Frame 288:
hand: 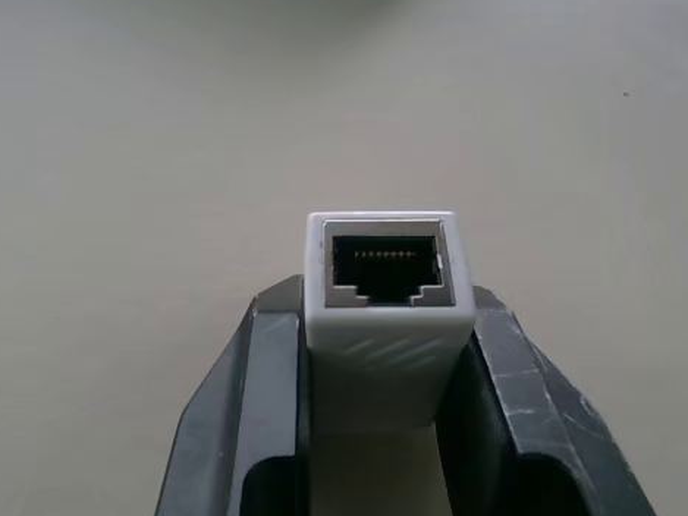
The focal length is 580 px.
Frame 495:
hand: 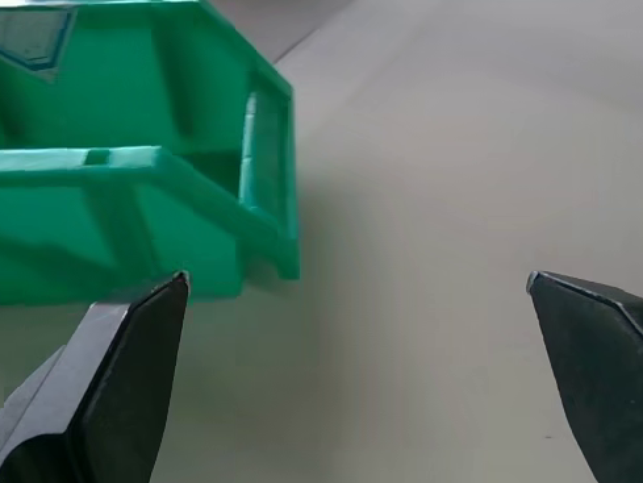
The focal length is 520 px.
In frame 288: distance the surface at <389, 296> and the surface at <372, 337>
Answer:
11 millimetres
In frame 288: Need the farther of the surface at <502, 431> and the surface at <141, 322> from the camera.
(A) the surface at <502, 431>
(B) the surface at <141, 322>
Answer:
(B) the surface at <141, 322>
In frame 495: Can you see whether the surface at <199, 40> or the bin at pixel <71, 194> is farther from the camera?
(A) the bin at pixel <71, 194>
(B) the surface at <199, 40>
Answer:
(B) the surface at <199, 40>
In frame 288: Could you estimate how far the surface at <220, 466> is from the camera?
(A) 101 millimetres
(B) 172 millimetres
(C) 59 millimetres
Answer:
(C) 59 millimetres
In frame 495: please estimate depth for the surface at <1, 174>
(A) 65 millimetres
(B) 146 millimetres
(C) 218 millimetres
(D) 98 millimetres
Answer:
(B) 146 millimetres
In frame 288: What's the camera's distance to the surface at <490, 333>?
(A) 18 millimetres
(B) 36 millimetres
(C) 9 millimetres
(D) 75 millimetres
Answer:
(D) 75 millimetres
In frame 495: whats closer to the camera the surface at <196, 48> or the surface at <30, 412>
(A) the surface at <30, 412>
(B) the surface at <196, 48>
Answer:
(A) the surface at <30, 412>
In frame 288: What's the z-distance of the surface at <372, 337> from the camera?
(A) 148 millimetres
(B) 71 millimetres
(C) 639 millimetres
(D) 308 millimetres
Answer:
(B) 71 millimetres
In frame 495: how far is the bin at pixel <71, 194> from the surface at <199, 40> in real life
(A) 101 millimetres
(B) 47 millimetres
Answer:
(A) 101 millimetres
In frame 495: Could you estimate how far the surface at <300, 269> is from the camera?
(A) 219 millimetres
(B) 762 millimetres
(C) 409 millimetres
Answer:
(A) 219 millimetres
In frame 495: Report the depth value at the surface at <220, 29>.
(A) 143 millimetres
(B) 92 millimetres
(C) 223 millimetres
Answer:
(C) 223 millimetres
